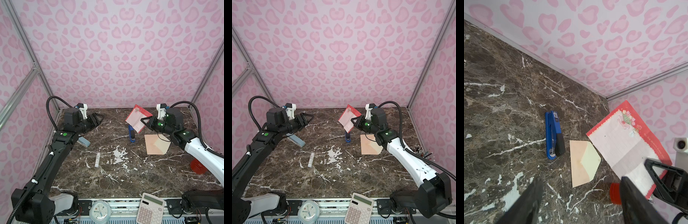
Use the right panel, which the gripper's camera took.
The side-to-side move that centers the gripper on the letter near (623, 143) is 0.092 m right.
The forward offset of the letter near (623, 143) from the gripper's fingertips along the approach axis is 0.144 m.
